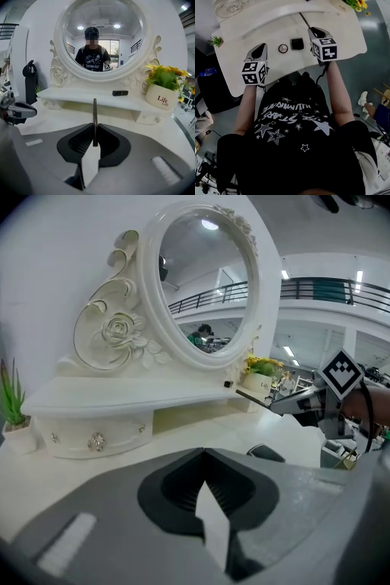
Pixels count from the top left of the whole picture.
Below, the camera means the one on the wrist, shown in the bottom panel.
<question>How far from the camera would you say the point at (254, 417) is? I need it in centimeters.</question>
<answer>41.2 centimeters</answer>
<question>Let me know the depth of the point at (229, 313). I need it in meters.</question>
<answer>3.048 meters</answer>
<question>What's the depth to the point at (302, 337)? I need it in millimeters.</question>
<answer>2473 millimeters</answer>
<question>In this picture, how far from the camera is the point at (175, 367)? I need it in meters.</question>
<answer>0.303 meters</answer>
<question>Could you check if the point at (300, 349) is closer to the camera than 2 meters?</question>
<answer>no</answer>
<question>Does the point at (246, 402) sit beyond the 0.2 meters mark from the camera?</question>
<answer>yes</answer>
